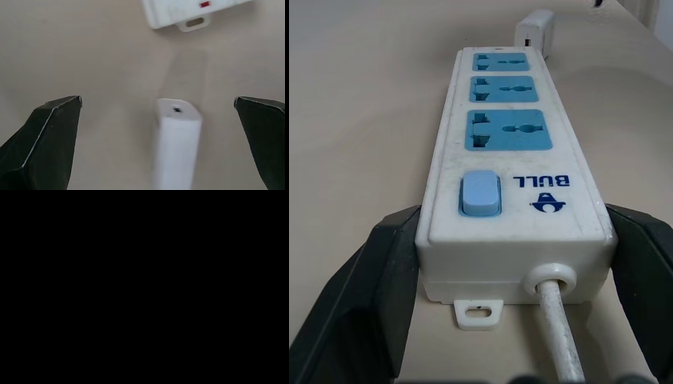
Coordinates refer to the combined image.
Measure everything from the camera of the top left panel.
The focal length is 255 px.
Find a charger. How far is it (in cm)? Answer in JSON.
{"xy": [176, 146], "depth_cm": 14.5}
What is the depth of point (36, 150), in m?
0.063
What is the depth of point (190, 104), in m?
0.167
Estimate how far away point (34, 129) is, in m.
0.068
